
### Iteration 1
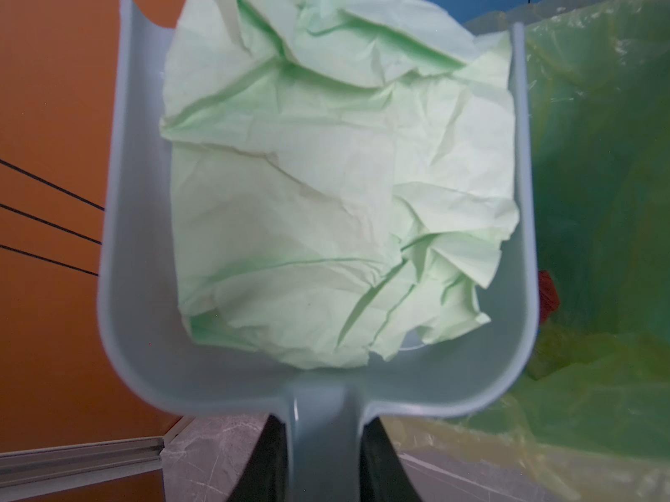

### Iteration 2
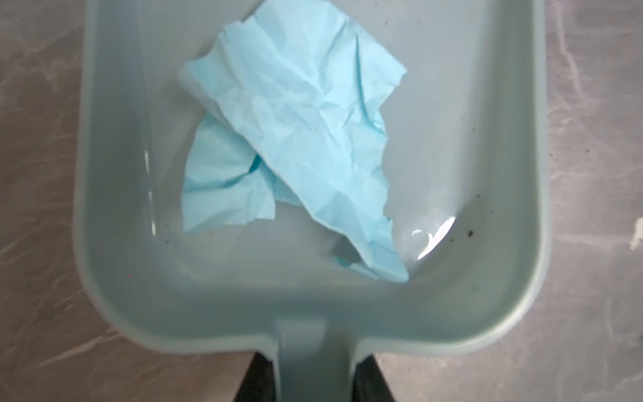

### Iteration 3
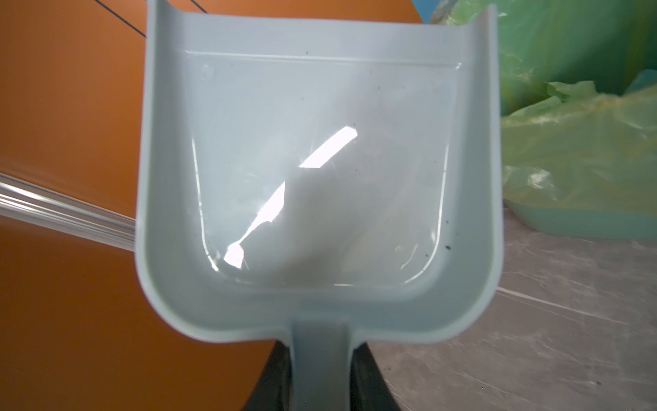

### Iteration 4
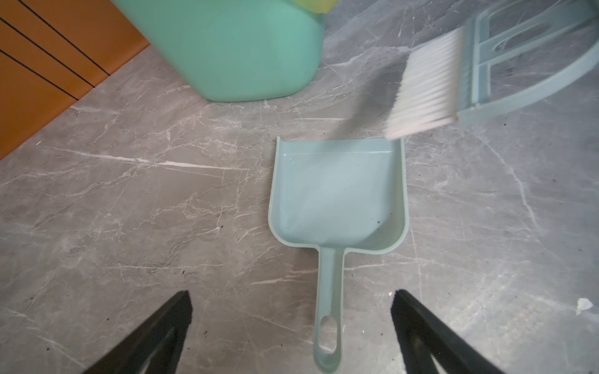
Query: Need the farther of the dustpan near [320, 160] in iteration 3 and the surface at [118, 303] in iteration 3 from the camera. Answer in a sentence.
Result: Of the dustpan near [320, 160] in iteration 3 and the surface at [118, 303] in iteration 3, the one sitting further away is the surface at [118, 303] in iteration 3.
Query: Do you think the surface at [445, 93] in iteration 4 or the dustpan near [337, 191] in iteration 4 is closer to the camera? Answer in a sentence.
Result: For the surface at [445, 93] in iteration 4 versus the dustpan near [337, 191] in iteration 4, closer to the camera is the surface at [445, 93] in iteration 4.
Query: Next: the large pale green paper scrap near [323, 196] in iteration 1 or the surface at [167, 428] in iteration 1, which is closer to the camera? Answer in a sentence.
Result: Between the large pale green paper scrap near [323, 196] in iteration 1 and the surface at [167, 428] in iteration 1, the lens is nearest to the large pale green paper scrap near [323, 196] in iteration 1.
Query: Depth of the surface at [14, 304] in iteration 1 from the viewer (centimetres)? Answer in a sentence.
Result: Along the camera's viewing axis, the surface at [14, 304] in iteration 1 is 27.3 cm out.
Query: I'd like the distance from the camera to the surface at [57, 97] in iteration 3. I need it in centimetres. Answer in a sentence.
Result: The surface at [57, 97] in iteration 3 appears at a camera distance of 32.9 cm.
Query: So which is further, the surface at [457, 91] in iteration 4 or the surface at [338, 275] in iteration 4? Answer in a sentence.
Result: Out of the surface at [457, 91] in iteration 4 and the surface at [338, 275] in iteration 4, the one further from the camera is the surface at [338, 275] in iteration 4.
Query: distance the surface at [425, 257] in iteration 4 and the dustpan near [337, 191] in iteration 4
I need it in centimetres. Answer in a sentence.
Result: A string stretched from the surface at [425, 257] in iteration 4 to the dustpan near [337, 191] in iteration 4 would measure 9.2 cm.
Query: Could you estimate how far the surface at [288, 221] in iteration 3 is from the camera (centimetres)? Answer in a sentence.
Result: Along the camera's viewing axis, the surface at [288, 221] in iteration 3 is 9.6 cm out.
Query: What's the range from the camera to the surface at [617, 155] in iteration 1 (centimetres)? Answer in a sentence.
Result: Seen from the camera, the surface at [617, 155] in iteration 1 lies at a depth of 19.3 cm.
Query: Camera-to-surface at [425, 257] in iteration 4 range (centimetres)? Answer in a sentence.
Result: The depth of the surface at [425, 257] in iteration 4 is 17.9 cm.
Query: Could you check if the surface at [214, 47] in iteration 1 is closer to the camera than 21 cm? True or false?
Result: true
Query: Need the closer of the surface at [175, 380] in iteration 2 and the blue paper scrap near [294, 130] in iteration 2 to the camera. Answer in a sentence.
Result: Between the blue paper scrap near [294, 130] in iteration 2 and the surface at [175, 380] in iteration 2, the nearer to the camera turns out to be the blue paper scrap near [294, 130] in iteration 2.
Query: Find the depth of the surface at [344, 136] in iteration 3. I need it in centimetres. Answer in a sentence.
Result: Looking through the camera, the surface at [344, 136] in iteration 3 is about 9.5 cm away.
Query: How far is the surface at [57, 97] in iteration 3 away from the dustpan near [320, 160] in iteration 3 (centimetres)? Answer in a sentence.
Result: From the surface at [57, 97] in iteration 3 to the dustpan near [320, 160] in iteration 3 it is 46.0 cm.
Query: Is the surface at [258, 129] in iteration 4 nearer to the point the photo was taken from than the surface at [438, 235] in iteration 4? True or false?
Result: false
